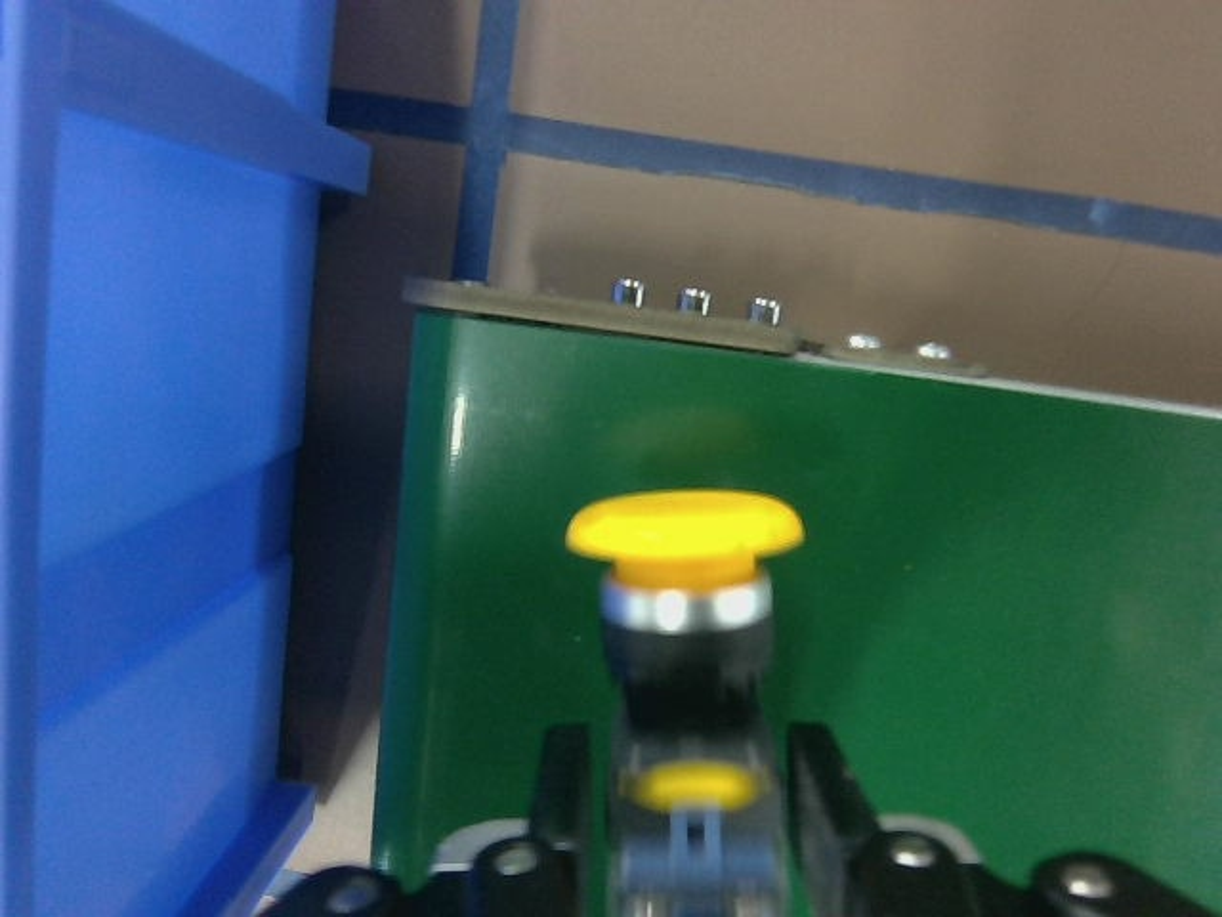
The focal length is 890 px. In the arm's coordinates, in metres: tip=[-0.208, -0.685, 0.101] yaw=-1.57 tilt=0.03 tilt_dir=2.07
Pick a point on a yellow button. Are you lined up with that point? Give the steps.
Yellow button: pixel (669, 539)
Spot straight below the gripper: (684, 779)
Error right in the picture ≈ -0.003 m
Error up in the picture ≈ 0.044 m
Picture right, in the arm's axes = (cos(yaw), sin(yaw)) = (cos(-1.57), sin(-1.57)) = (0.001, -1.000)
Picture up, in the arm's axes = (-sin(yaw), cos(yaw)) = (1.000, 0.001)
Move = error right × picture right + error up × picture up = -0.003 × (0.001, -1.000) + 0.044 × (1.000, 0.001) = (0.044, 0.003) m
New position = tip + move = (-0.208, -0.685) + (0.044, 0.003) = (-0.164, -0.682) m
Distance to move = √(0.044² + 0.003²) = 0.044 m
Lined up (within 0.02 m)? 0.044 ≥ 0.02, so no
